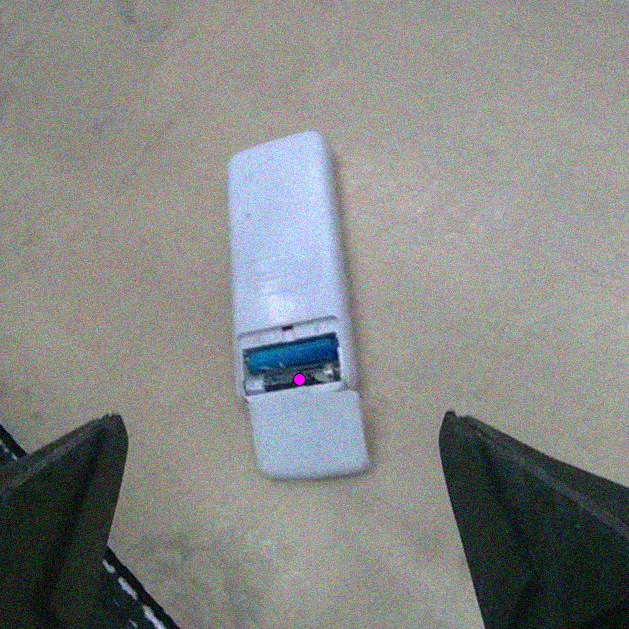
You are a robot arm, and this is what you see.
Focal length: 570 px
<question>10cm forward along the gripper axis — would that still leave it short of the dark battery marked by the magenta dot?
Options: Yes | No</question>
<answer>No</answer>
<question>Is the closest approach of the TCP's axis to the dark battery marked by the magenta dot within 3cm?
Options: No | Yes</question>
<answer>No</answer>
